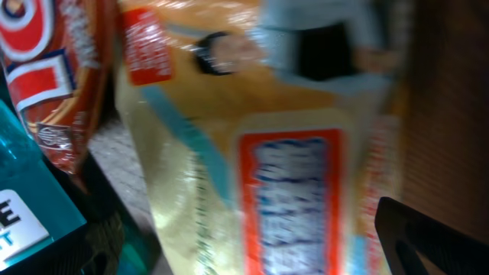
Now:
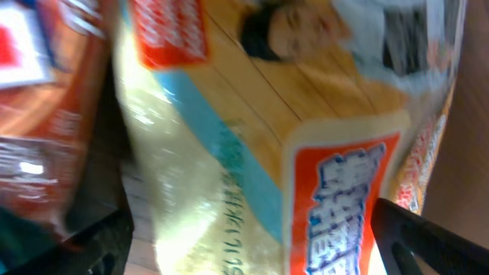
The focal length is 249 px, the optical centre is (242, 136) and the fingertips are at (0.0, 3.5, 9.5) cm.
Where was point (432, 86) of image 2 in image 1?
[367, 88]
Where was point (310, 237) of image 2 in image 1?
[260, 213]
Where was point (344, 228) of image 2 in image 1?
[300, 217]
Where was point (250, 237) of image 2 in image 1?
[211, 203]
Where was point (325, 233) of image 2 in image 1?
[277, 215]
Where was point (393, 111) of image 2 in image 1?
[318, 109]
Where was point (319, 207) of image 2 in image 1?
[264, 187]
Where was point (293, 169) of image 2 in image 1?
[237, 151]
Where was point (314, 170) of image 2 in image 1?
[253, 153]
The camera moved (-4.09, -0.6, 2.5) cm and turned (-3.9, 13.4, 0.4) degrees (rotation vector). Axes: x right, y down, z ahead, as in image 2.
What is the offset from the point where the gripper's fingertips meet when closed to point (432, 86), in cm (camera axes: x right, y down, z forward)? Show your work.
In image 1: (367, 88)
Lens distortion: small
Without the rotation = (367, 88) rotated by (3.9, -13.4, -0.4) degrees = (302, 74)
Shift in x = 302 - 432 = -130 px
Pixels from centre = 302 - 242 = 60 px
Depth = (focal length * move right - pixels from centre * move ahead) / shift = (249 * (-4.09) - 60 * 2.5) / (-130) = (-1018.41 - 150) / (-130) = -1168.41 / (-130) = 9.0 cm
Right of the camera = (x - centre x) * depth / focal length = (432 - 242) * 9.0 / 249 = 6.9 cm
Down from the camera = (y - centre y) * depth / focal length = (86 - 136) * 9.0 / 249 = -1.8 cm
Offset = (right, down, depth) - fingertips = (6.9, -1.8, 9.0) - (0.0, 3.5, 9.5) = (6.9, -5.3, -0.5) cm
Between the fingers? no
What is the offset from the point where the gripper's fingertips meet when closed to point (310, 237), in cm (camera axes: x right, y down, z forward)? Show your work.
In image 1: (260, 213)
Lens distortion: small
Without the rotation = (260, 213) rotated by (3.9, -13.4, -0.4) degrees = (202, 195)
Shift in x = 202 - 310 = -108 px
Pixels from centre = 202 - 242 = -40 px
Depth = (focal length * move right - pixels from centre * move ahead) / shift = (249 * (-4.09) - (-40) * 2.5) / (-108) = (-1018.41 - (-100)) / (-108) = -918.41 / (-108) = 8.5 cm
Right of the camera = (x - centre x) * depth / focal length = (310 - 242) * 8.5 / 249 = 2.3 cm
Down from the camera = (y - centre y) * depth / focal length = (237 - 136) * 8.5 / 249 = 3.4 cm
Offset = (right, down, depth) - fingertips = (2.3, 3.4, 8.5) - (0.0, 3.5, 9.5) = (2.3, -0.1, -1.0) cm
Between the fingers? maybe
